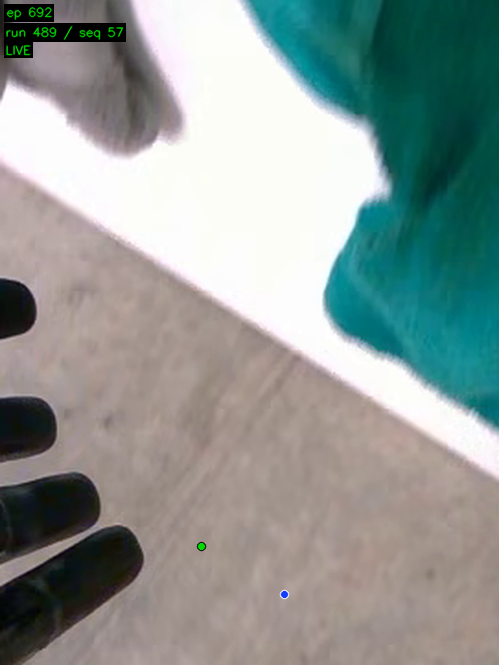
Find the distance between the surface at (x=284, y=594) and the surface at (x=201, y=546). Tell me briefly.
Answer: 7.8 cm
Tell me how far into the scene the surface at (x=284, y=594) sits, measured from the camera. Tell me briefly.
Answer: Estimated at 59.0 cm.
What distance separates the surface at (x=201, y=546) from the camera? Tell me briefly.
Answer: 61.2 cm from the camera.
